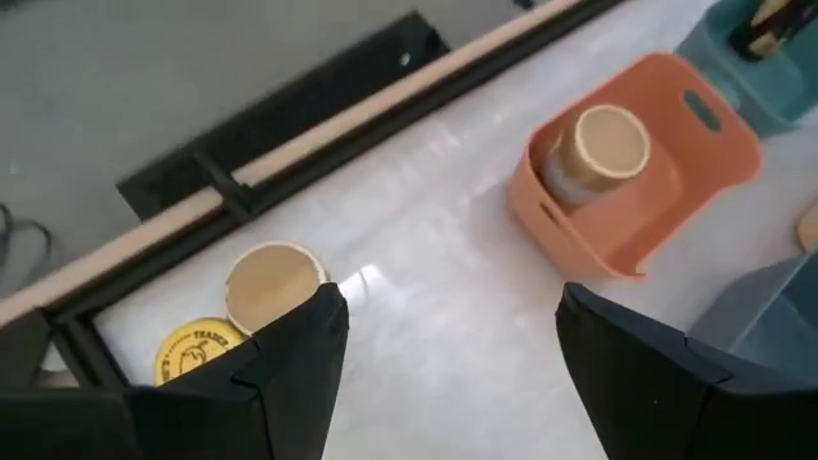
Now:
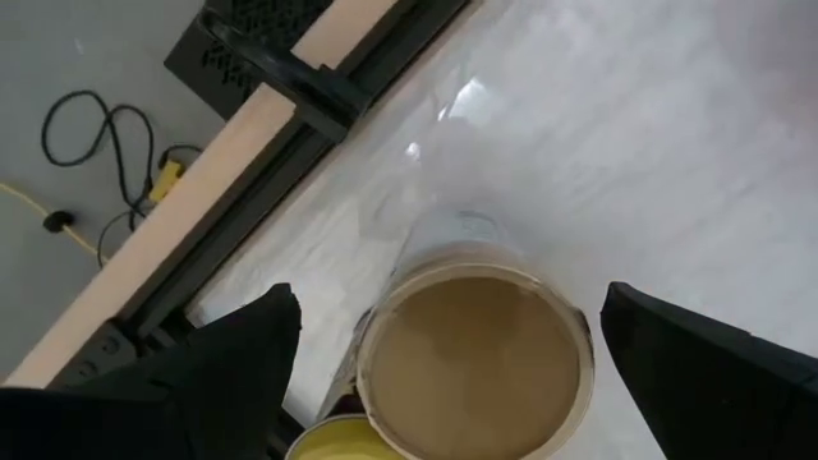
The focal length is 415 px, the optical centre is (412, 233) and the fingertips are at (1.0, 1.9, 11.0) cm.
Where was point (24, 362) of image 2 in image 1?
out of view
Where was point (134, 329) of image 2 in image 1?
[53, 317]
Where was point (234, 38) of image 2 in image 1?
[205, 159]
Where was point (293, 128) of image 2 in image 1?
[220, 209]
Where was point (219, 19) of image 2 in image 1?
[199, 149]
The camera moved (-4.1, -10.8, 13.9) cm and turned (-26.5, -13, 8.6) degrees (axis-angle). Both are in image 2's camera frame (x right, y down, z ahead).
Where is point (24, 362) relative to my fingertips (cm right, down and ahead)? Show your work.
Match in image 1: out of view, so can't triangulate
Estimated depth ≈ 22.6 cm
Right of the camera ≈ -21.4 cm
Down from the camera ≈ 7.1 cm
Offset = (right, down, depth) - fingertips = (-21.4, 7.1, 22.6) - (1.0, 1.9, 11.0) = (-22.4, 5.2, 11.6) cm
Between the fingers? no
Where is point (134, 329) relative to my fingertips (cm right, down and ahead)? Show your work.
Match in image 1: (53, 317)
Lens distortion: small
With the camera's turn undone = (53, 317) rotated by (26.5, 13, -8.6) degrees = (195, 163)
Shift in y = 163 - 329 = -166 px
Pixels from centre = 163 - 233 = -70 px
Depth = (focal length · move down - pixels from centre · move ahead) / shift = (415 · (-10.8) - (-70) · 13.9) / (-166) = (-4482 - (-973)) / (-166) = -3509 / (-166) = 21.1 cm
Right of the camera ≈ -14.3 cm
Down from the camera ≈ 4.9 cm
Offset = (right, down, depth) - fingertips = (-14.3, 4.9, 21.1) - (1.0, 1.9, 11.0) = (-15.3, 3.0, 10.1) cm
Between the fingers? no
